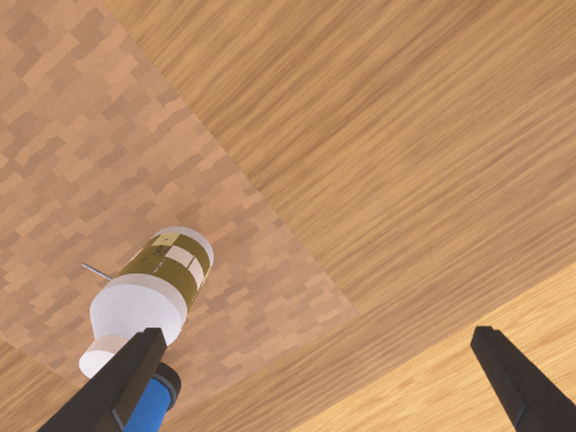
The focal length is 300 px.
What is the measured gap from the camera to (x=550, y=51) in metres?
0.246

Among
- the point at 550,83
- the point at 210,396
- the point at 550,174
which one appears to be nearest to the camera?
the point at 550,83

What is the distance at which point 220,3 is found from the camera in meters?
0.250

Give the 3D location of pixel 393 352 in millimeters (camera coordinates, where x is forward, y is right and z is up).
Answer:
(396, 144, -185)

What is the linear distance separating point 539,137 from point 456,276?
0.172 meters

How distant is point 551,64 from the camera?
25.0 cm

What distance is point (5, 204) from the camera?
331 millimetres

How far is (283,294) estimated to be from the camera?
0.363 m

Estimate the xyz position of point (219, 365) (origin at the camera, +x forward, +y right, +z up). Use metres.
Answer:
(0.413, -0.087, -0.198)

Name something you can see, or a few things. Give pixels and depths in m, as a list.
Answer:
- hex key (97, 271): 0.357 m
- bottle (149, 294): 0.241 m

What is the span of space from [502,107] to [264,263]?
0.942 ft

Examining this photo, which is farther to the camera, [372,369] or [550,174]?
[372,369]

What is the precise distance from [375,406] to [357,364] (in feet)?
4.417

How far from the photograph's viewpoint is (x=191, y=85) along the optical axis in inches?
10.89

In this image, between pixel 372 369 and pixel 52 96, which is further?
pixel 372 369

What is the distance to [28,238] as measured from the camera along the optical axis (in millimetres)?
346

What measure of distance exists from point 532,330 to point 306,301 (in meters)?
1.451

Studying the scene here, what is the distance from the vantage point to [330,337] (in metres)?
0.389
